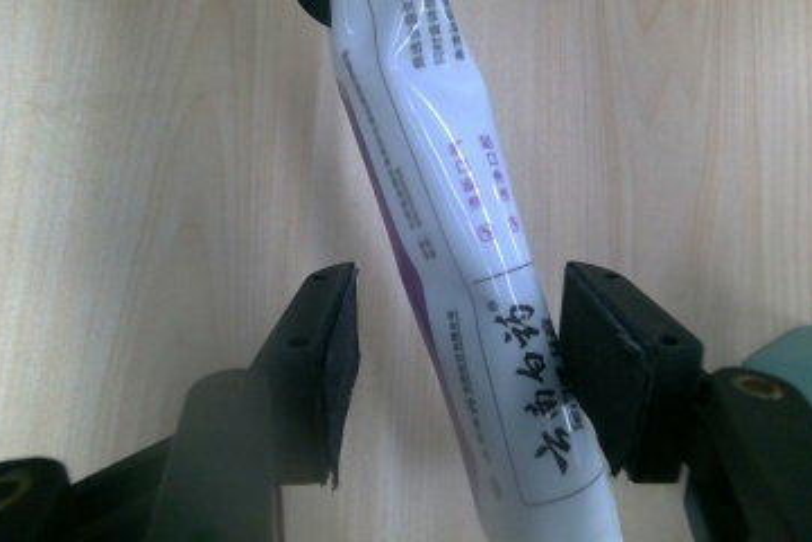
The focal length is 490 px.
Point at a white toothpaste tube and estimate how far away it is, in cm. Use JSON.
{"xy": [409, 75], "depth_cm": 9.4}
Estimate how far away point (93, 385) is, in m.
0.149
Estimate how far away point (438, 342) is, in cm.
10.3
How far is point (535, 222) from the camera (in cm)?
18.4
